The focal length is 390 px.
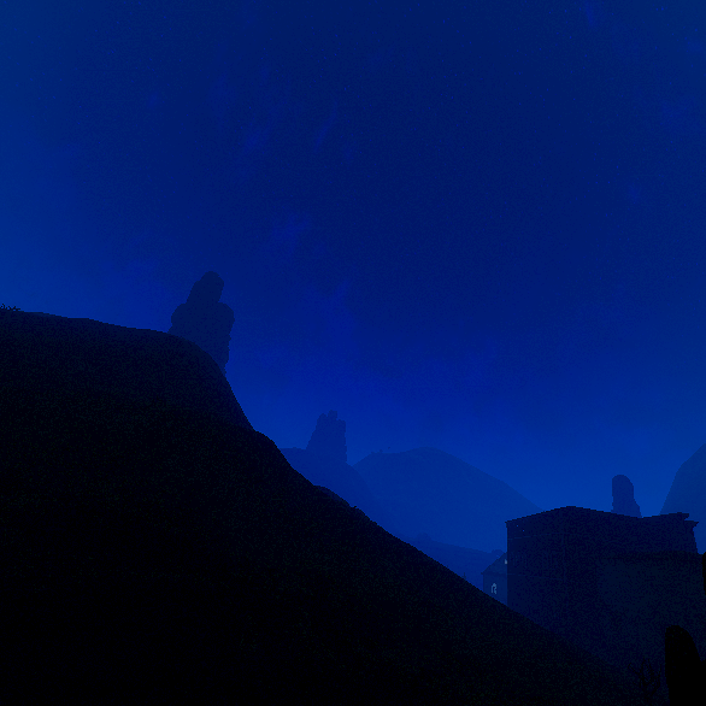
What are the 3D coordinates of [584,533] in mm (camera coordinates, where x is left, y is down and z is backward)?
(-22172, 17254, -37479)

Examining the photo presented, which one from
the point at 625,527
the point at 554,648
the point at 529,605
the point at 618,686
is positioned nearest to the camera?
the point at 618,686

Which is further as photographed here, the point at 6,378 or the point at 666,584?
the point at 666,584

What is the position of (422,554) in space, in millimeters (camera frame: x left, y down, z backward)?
(-5348, 15686, -30211)

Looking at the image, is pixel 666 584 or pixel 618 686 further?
pixel 666 584

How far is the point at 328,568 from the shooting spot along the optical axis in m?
20.9

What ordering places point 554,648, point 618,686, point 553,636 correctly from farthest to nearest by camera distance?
point 553,636, point 554,648, point 618,686

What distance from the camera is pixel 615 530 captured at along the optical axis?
3752cm

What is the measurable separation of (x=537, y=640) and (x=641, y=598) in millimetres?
12623

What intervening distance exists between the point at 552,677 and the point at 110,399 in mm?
27682

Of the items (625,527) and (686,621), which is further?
(625,527)

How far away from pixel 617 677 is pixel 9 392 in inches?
1379

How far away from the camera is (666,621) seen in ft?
86.3

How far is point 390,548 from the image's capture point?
28499 millimetres

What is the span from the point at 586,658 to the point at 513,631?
3.82 m

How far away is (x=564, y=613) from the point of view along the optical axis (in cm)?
3507

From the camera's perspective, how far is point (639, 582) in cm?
2935

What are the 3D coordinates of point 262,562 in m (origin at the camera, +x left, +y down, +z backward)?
(4.26, 9.73, -17.98)

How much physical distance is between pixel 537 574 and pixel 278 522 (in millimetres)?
32240

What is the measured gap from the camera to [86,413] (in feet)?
67.4

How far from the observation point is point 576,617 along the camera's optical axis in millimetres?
34397

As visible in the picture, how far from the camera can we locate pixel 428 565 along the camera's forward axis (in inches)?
1114

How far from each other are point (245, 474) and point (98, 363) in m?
16.7
